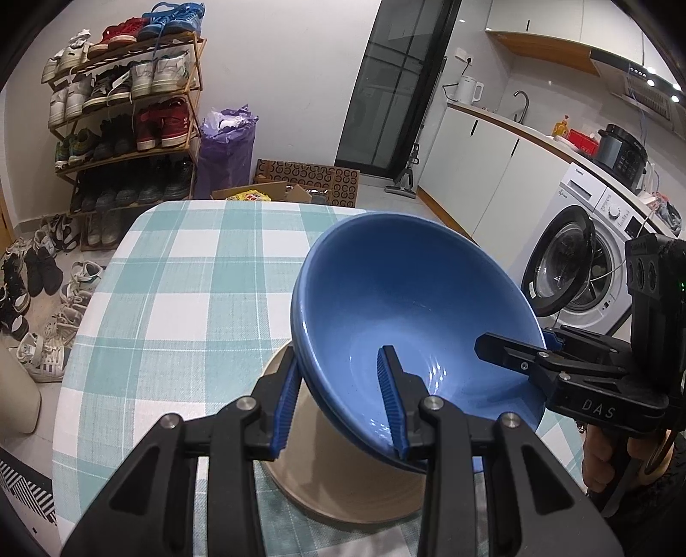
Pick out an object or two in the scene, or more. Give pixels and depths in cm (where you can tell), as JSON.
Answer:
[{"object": "bowl", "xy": [412, 309], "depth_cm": 20.6}, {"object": "washer", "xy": [600, 253]}, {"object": "table", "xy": [193, 274], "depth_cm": 32.1}, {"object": "shoe rack", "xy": [124, 112]}]

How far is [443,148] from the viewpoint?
1.72 metres

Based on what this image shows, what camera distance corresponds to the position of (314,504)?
14.7 centimetres

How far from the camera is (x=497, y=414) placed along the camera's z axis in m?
0.13

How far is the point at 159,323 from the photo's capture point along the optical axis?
0.25 metres

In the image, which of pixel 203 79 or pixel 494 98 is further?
pixel 494 98

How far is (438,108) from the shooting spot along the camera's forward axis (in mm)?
1604

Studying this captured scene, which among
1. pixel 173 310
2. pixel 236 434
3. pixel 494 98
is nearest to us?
pixel 236 434

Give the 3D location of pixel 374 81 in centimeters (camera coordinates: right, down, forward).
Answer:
(23.7, -142.2, 142.6)

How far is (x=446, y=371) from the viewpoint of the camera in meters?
0.18

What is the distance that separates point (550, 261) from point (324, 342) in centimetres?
122.0

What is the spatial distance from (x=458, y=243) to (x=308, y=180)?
42.31 inches

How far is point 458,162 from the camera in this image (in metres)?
1.60

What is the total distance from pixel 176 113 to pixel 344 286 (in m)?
0.93

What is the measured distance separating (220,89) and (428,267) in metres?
1.12

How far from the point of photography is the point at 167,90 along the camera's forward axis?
1.734ft

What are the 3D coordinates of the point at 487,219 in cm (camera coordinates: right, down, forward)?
(89.8, -40.3, 140.2)

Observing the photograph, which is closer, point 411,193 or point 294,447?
point 294,447
